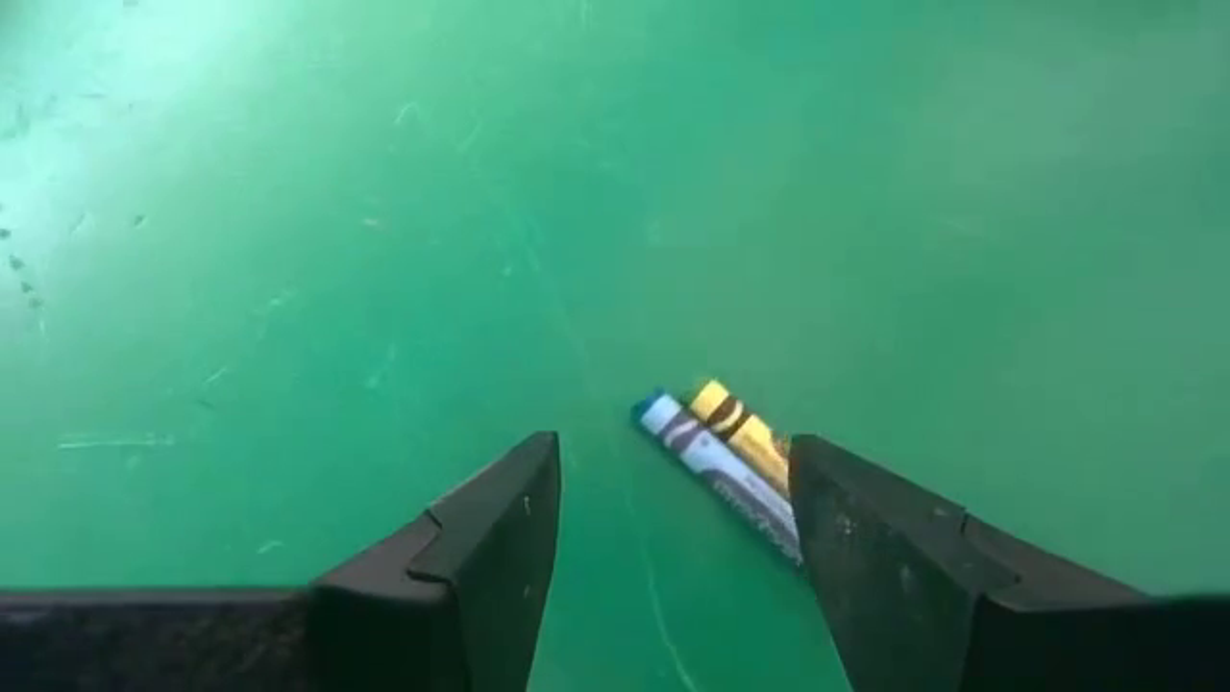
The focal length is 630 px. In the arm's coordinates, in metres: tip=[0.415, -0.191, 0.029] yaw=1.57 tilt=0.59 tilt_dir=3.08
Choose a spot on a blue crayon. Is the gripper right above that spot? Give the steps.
Blue crayon: pixel (660, 414)
Going straight down, the gripper lands at: (661, 469)
Offset right in the picture ≈ -0.001 m
Offset up in the picture ≈ 0.012 m
Picture right, in the arm's axes = (cos(yaw), sin(yaw)) = (cos(1.57), sin(1.57)) = (0.001, 1.000)
Picture up, in the arm's axes = (-sin(yaw), cos(yaw)) = (-1.000, 0.001)
Move = offset right × picture right + offset up × picture up = -0.001 × (0.001, 1.000) + 0.012 × (-1.000, 0.001) = (-0.012, -0.001) m
Target = tip + move = (0.415, -0.191) + (-0.012, -0.001) = (0.403, -0.192) m
Distance to move = √((-0.012)² + (-0.001)²) = 0.012 m
Lined up (within 0.02 m)? 0.012 < 0.02, so yes
